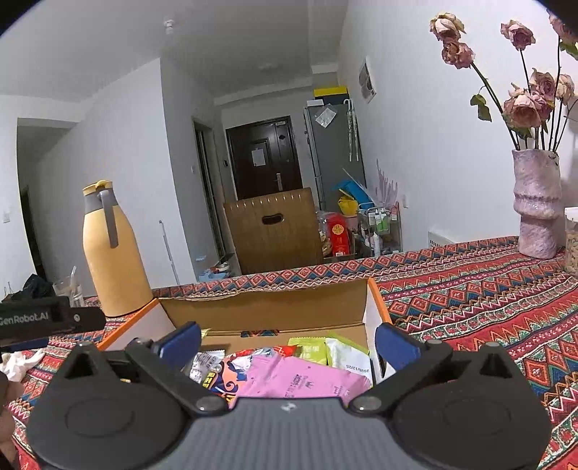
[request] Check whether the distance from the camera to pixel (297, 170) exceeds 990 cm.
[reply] No
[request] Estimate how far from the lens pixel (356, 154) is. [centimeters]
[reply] 278.5 cm
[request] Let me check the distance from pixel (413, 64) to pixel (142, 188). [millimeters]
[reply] 2733 mm
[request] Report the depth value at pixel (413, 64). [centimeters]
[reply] 99.4 cm
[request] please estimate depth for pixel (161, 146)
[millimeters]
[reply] 2405 mm
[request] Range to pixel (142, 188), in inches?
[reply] 99.9 in
